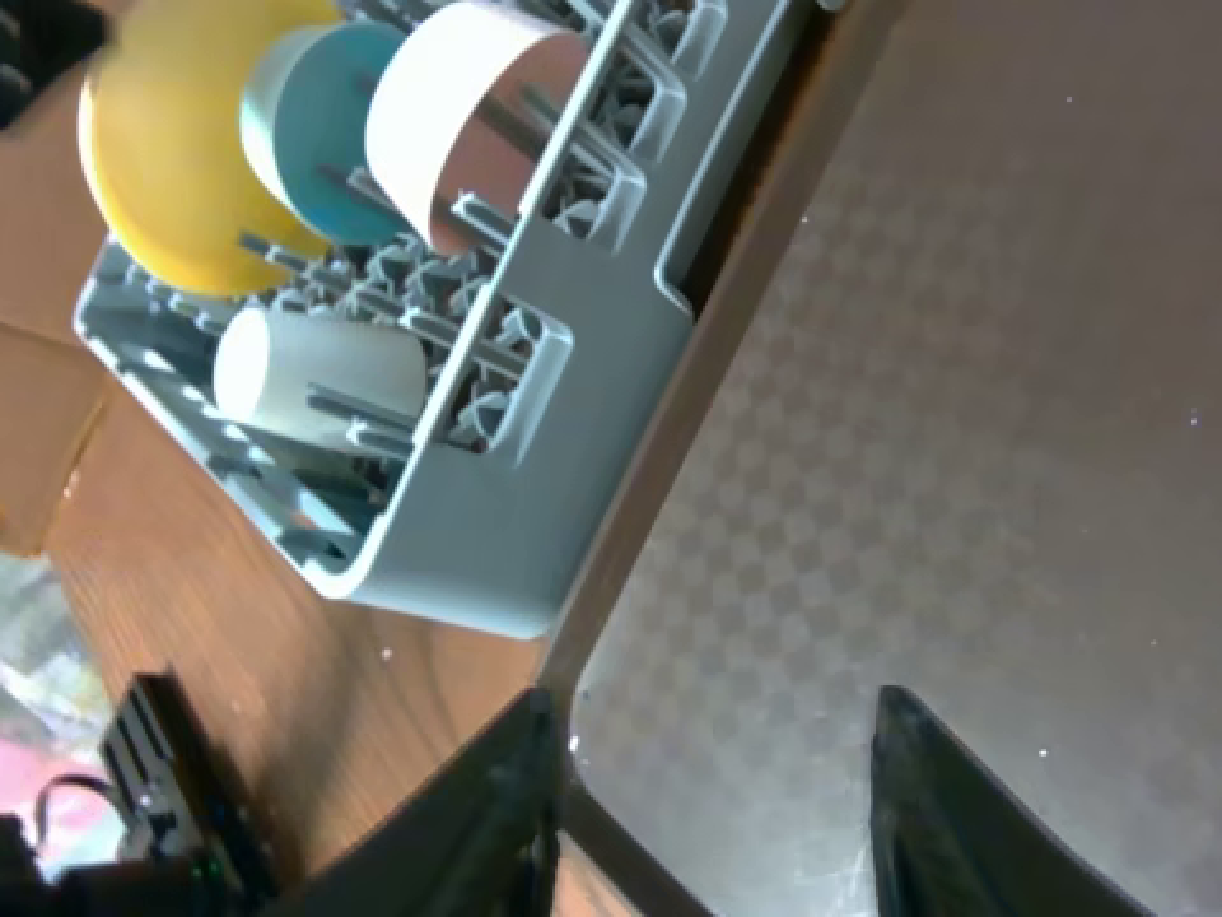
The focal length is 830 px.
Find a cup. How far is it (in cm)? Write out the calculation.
Pixel: (286, 352)
Edges: (310, 441), (328, 320)
Apparent size = sqrt((328 - 310)^2 + (441 - 320)^2) = 122 px
Physical size: about 6.1 cm
Depth = focal length * physical size / apparent size = 830 * 6.1 / 122 = 41.5 cm
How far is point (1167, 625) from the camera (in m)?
0.234
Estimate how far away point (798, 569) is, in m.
0.308
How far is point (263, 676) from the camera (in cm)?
51.0
